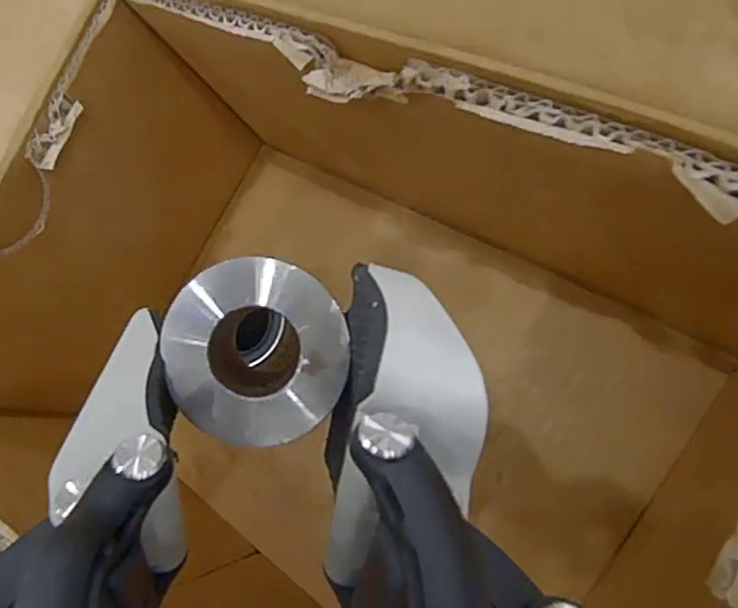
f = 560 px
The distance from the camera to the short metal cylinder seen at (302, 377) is 10.0 centimetres.
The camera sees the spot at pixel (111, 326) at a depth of 31.9 centimetres.
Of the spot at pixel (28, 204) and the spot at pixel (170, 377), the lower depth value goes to the spot at pixel (170, 377).
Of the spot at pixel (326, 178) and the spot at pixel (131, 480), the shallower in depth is the spot at pixel (131, 480).
